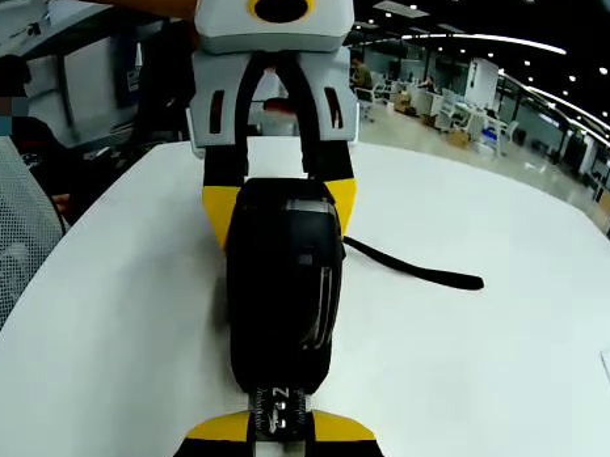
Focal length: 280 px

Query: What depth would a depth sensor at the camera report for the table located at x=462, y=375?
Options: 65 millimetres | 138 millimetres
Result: 138 millimetres
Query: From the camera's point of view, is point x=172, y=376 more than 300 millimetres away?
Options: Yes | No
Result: No
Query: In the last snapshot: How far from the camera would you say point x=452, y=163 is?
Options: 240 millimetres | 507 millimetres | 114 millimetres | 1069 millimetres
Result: 507 millimetres
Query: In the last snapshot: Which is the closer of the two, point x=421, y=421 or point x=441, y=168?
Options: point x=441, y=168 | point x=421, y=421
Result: point x=421, y=421
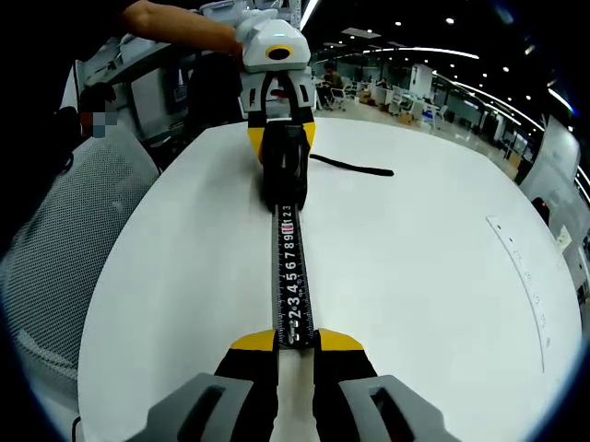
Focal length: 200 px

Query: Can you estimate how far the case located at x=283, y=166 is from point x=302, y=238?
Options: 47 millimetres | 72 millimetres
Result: 72 millimetres
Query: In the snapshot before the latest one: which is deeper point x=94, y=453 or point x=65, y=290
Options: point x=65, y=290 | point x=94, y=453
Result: point x=65, y=290
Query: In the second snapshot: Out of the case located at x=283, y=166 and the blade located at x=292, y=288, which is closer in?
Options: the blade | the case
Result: the blade
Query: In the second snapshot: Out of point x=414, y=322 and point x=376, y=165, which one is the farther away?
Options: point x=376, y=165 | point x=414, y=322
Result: point x=376, y=165
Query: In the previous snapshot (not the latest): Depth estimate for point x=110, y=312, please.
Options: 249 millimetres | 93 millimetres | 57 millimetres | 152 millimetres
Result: 152 millimetres
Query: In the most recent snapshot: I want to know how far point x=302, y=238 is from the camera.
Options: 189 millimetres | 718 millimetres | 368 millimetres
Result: 189 millimetres
